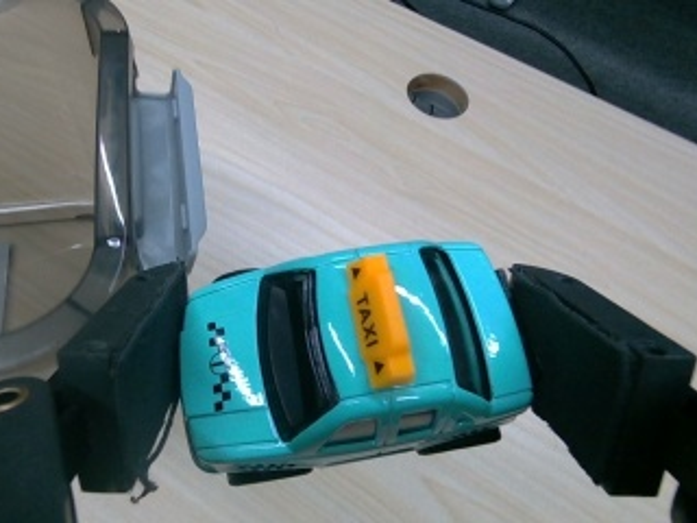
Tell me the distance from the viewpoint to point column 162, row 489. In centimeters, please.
Approximately 21.9 cm.
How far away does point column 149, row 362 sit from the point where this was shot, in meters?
Approximately 0.070 m.
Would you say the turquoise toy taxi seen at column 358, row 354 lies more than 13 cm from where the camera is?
Nope.
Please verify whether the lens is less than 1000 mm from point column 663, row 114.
Nope.
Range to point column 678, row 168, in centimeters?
Approximately 39.0 cm.
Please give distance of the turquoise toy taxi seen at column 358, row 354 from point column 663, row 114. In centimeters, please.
Approximately 176.0 cm.
